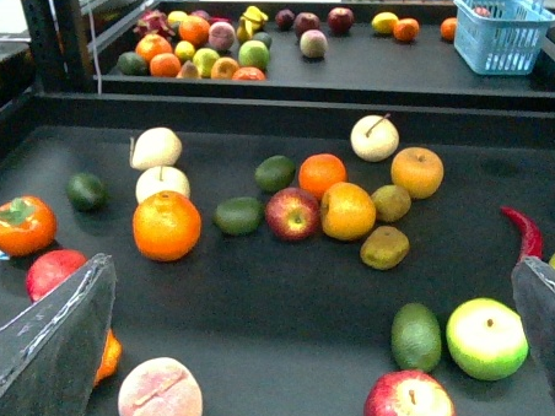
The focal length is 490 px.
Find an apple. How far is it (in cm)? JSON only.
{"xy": [408, 410], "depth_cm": 44.1}
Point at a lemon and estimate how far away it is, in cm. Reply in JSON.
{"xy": [386, 20], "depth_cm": 164.4}
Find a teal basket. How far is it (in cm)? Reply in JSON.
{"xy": [500, 42], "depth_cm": 128.5}
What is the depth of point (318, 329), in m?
0.600
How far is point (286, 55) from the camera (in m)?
1.491
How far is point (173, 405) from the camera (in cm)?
45.9
